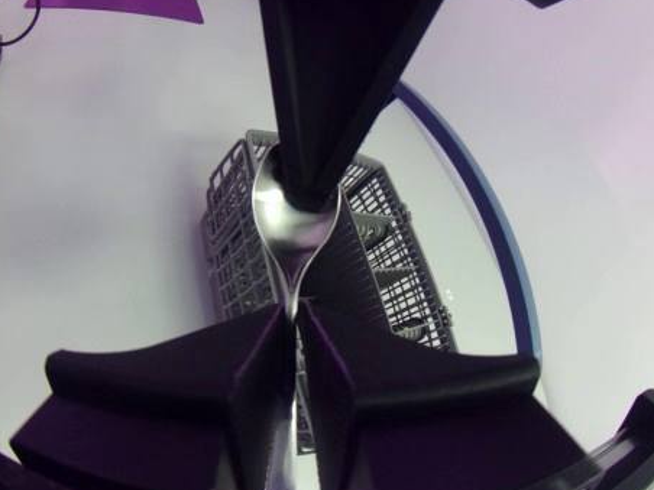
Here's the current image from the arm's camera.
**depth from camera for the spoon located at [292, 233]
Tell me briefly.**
100 mm, roughly.

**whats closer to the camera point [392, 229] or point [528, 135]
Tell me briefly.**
Closer: point [392, 229]

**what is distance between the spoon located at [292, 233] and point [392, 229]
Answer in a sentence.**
It comes to 223 mm.

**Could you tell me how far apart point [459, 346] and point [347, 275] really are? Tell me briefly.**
294 mm

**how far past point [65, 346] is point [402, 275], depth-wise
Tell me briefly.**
113 mm, approximately.

